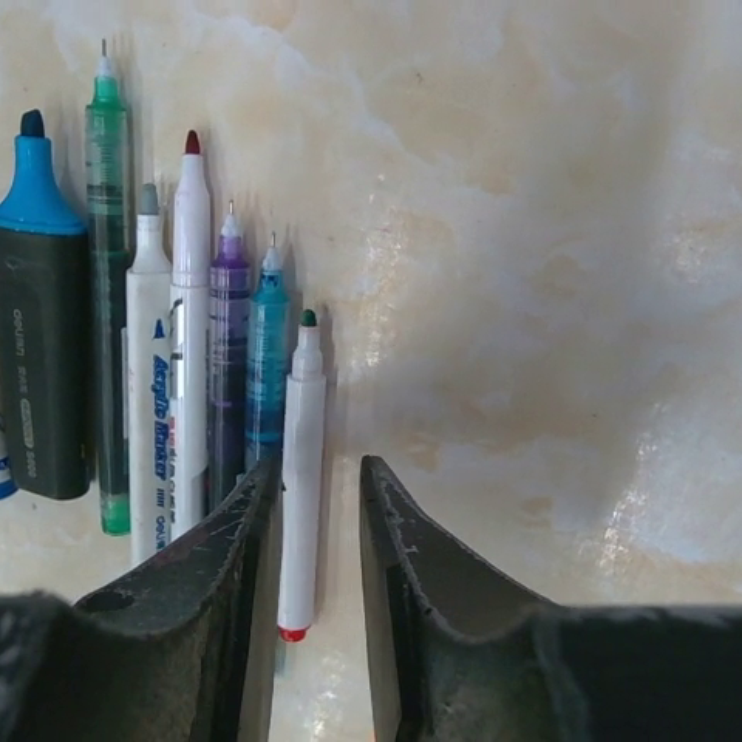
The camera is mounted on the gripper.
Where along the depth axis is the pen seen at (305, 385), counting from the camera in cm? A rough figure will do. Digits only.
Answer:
15
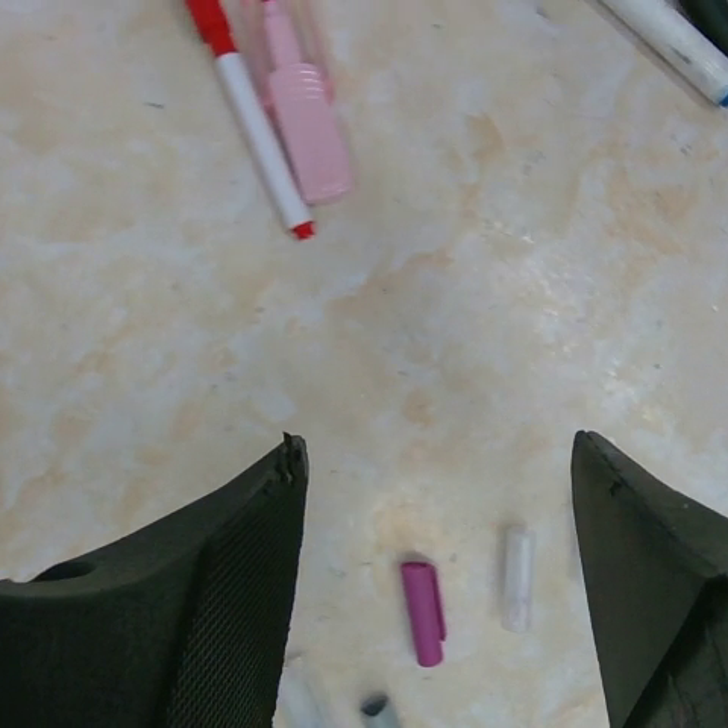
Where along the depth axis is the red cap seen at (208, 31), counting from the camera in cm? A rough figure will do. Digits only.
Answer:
24
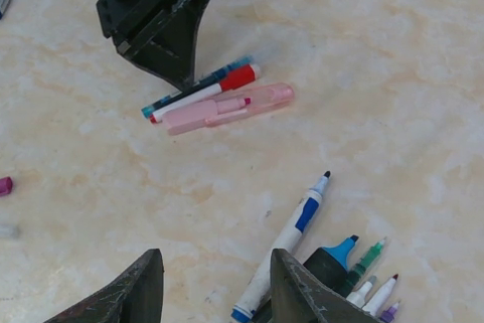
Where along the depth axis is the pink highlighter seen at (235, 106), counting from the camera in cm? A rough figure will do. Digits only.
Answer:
39
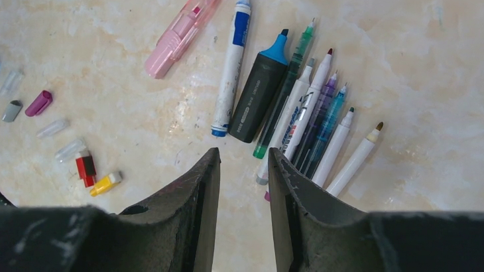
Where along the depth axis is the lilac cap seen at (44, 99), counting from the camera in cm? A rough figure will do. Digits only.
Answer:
34
